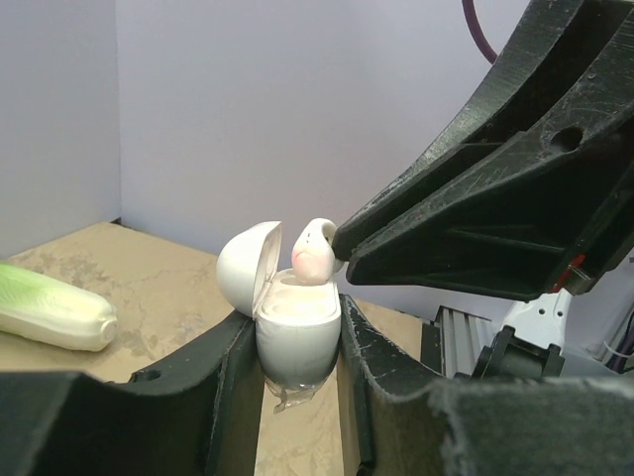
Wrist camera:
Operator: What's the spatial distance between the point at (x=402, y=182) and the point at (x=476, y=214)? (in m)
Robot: Approx. 0.030 metres
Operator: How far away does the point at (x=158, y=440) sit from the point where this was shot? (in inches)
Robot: Approx. 1.8 inches
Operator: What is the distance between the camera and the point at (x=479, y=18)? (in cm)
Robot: Approx. 58.3 centimetres
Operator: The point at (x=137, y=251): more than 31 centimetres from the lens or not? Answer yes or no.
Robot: Yes
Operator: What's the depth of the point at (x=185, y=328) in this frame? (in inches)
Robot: Approx. 22.4 inches
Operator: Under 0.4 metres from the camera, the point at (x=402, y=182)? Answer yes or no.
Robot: Yes
